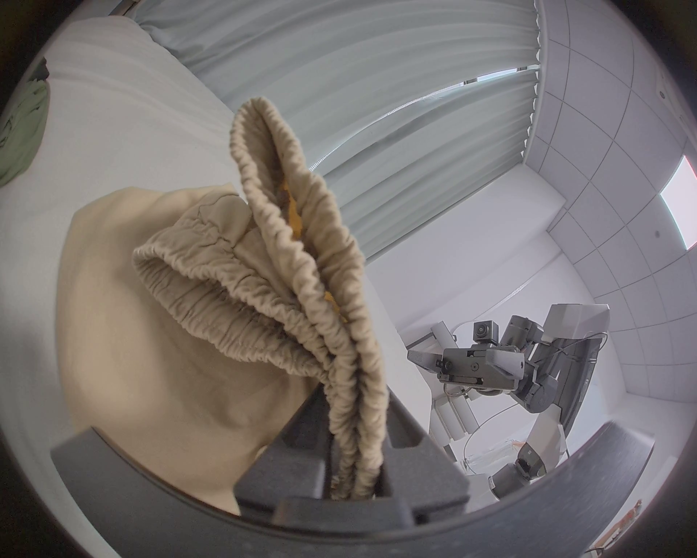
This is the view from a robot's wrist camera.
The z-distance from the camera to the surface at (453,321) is 2.30 m.
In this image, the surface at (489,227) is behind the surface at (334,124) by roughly 0.93 m.
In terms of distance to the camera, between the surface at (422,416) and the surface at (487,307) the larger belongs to the surface at (487,307).
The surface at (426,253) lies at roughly 2.07 m from the camera.
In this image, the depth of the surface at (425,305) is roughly 2.09 m.
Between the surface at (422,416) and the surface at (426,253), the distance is 1.83 m.
